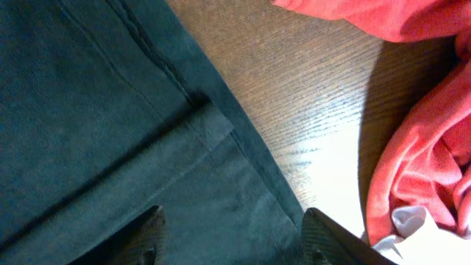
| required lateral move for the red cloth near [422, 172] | right |
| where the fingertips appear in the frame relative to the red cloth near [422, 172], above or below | below |
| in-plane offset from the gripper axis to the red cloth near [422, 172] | 0.144 meters to the right, 0.032 meters down |
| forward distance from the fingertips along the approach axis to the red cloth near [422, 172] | 0.081 meters |
